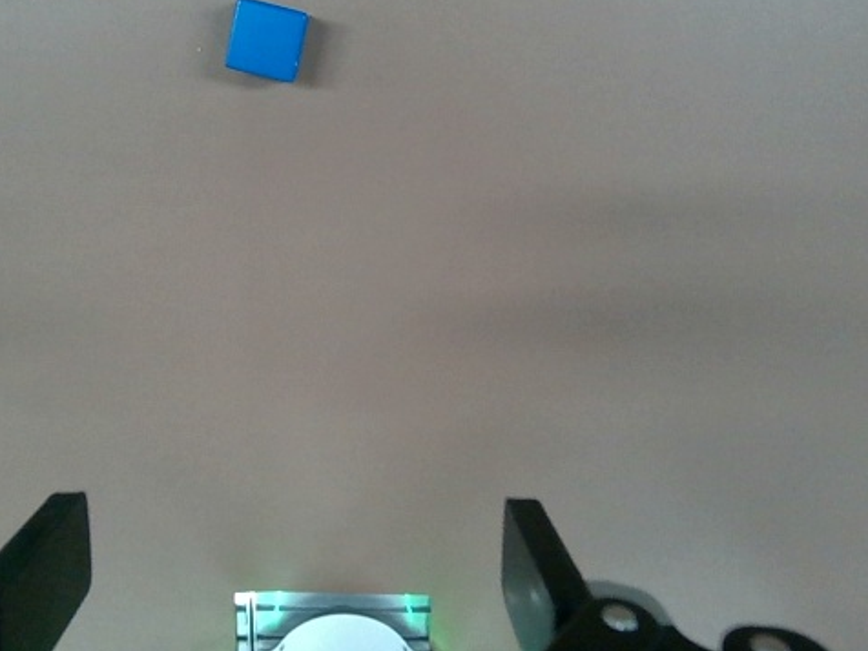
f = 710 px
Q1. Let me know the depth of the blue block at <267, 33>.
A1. 49 cm

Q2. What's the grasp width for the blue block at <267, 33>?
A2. 5 cm

